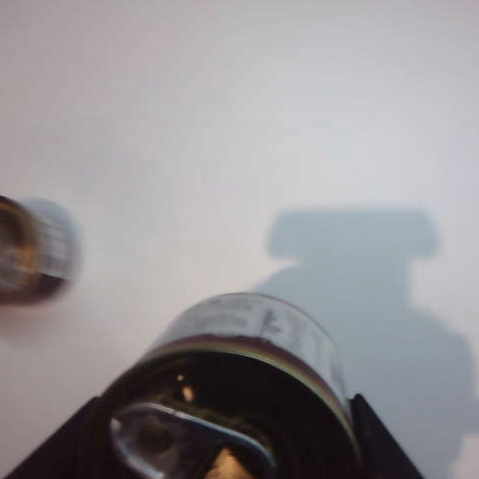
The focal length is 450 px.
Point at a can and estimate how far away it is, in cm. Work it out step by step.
Position in the image: (6, 249)
Opposite edges: (14, 200), (14, 304)
Size in the image = 304 − 200 = 104 px
Actual size ≈ 5.1 cm
Depth = focal length × actual size ÷ size in the image = 450 × 5.1 ÷ 104 = 22.1 cm
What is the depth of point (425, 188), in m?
0.237
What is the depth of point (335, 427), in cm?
7.8
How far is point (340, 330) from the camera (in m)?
0.232
